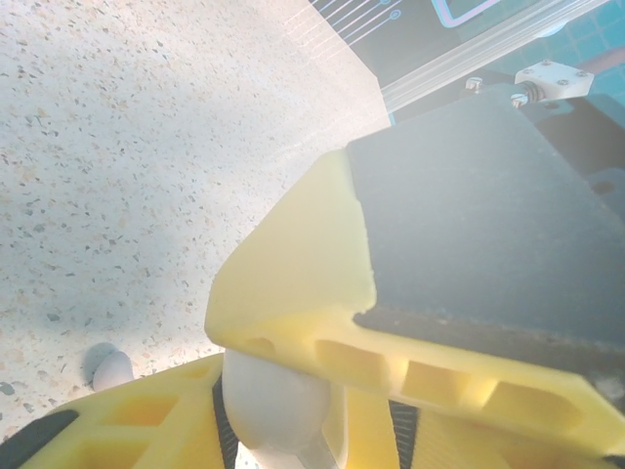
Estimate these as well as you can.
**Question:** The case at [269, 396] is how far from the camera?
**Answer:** about 6.2 cm

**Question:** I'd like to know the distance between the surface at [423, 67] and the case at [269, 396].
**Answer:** about 76.8 cm

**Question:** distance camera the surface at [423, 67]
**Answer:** about 71.5 cm

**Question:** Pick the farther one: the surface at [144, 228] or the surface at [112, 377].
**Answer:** the surface at [144, 228]

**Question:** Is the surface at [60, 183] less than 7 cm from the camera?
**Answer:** no

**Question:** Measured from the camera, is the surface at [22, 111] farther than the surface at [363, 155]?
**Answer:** yes

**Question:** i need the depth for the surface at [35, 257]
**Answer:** about 14.2 cm

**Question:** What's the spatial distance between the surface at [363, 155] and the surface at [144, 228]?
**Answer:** about 15.4 cm

